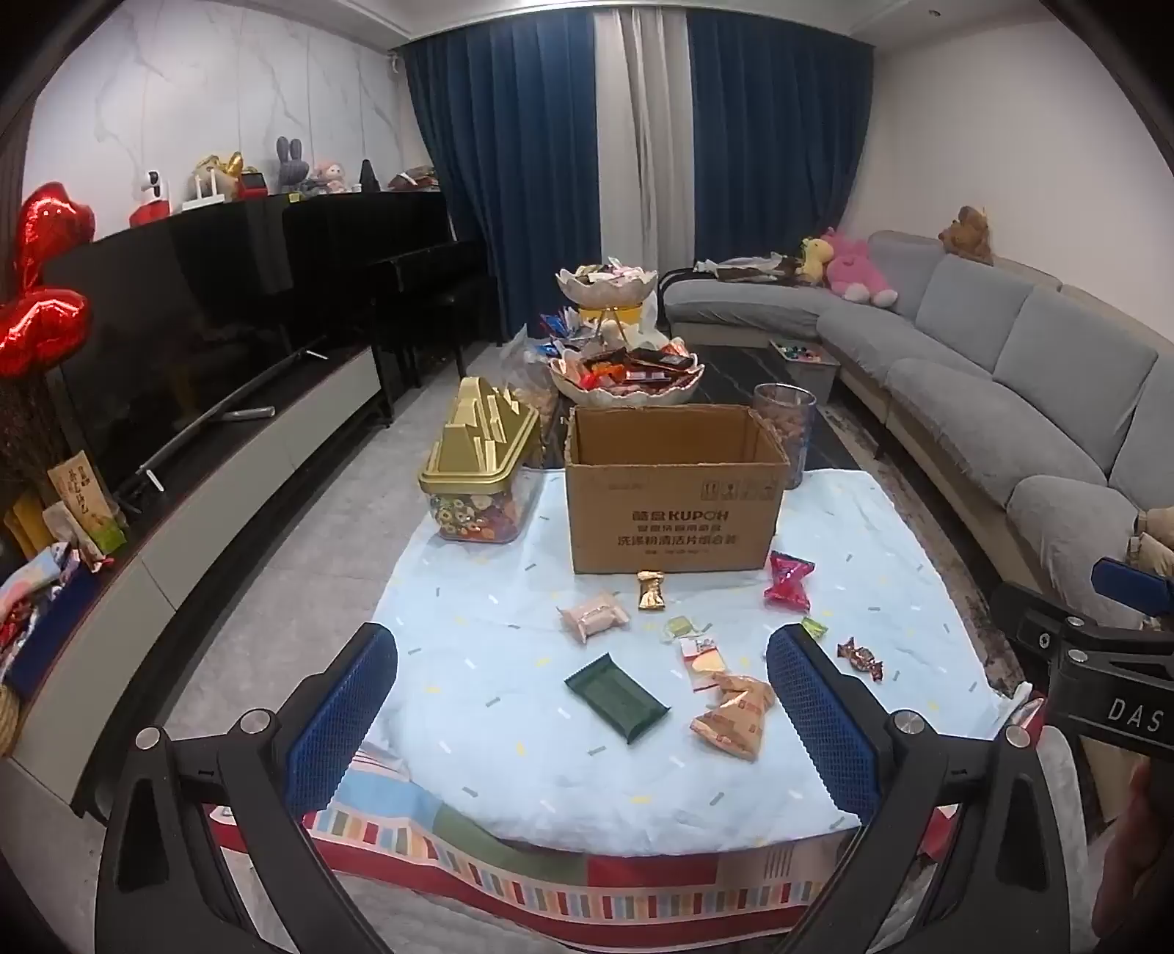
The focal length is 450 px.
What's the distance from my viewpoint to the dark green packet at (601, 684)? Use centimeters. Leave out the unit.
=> 40.4
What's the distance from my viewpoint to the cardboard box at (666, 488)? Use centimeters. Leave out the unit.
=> 45.4
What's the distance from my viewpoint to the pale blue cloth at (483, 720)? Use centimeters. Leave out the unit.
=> 38.3
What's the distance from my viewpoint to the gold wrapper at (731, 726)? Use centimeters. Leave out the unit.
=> 33.6
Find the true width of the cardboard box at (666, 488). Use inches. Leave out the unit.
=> 9.0
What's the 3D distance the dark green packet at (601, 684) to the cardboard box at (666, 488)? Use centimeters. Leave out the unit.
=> 20.5
